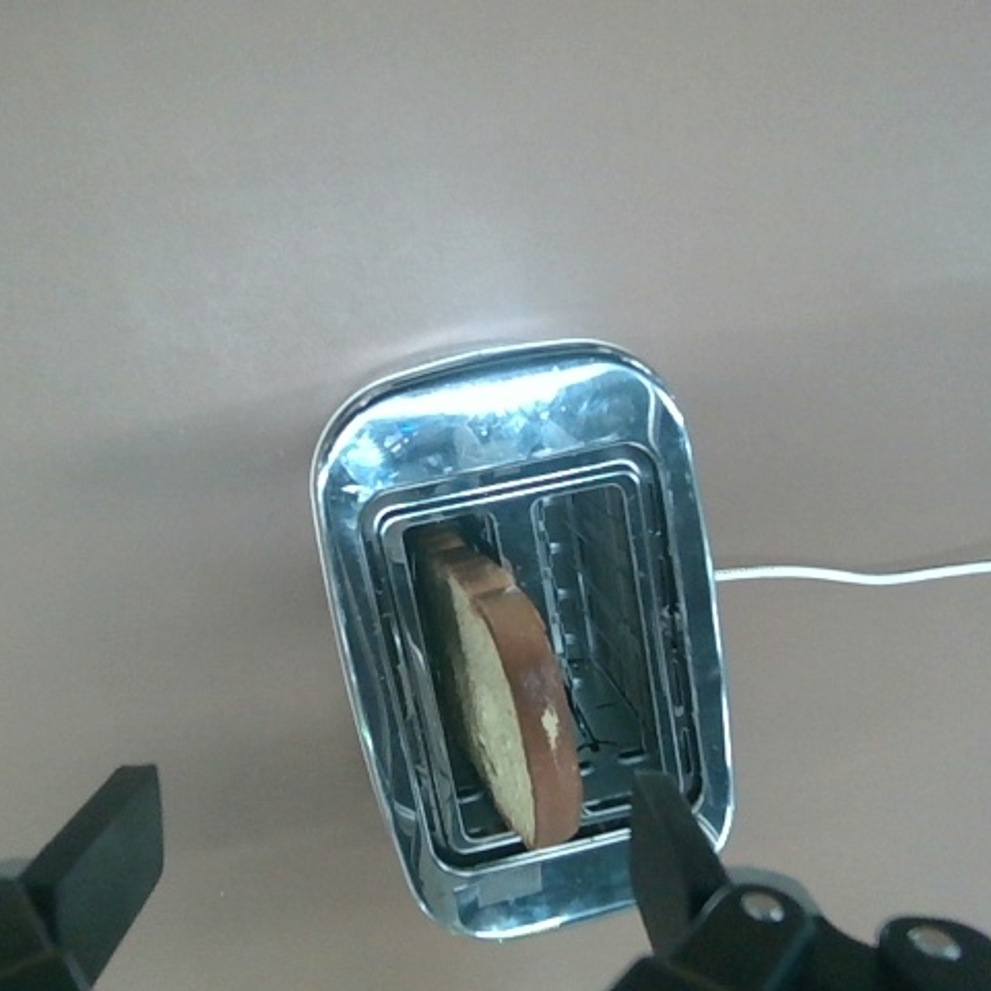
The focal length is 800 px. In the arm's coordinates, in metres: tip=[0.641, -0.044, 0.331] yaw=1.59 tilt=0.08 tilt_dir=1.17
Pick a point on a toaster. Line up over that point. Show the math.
Toaster: at (360, 599)
Where the gripper would land: (395, 593)
Offset right in the picture ~ -0.014 m
Offset up in the picture ~ -0.003 m
Picture right, in the arm's axes = (cos(yaw), sin(yaw)) = (cos(1.59), sin(1.59)) = (-0.019, 1.000)
Picture up, in the arm's axes = (-sin(yaw), cos(yaw)) = (-1.000, -0.019)
Move = offset right * picture right + offset up * picture up = -0.014 * (-0.019, 1.000) + (-0.003) * (-1.000, -0.019) = (0.003, -0.014) m
Target = tip + move = (0.641, -0.044) + (0.003, -0.014) = (0.644, -0.058) m
Distance to move = sqrt(0.003**2 + (-0.014)**2) = 0.014 m
Lined up already (within 0.02 m)? 0.014 < 0.02, so yes
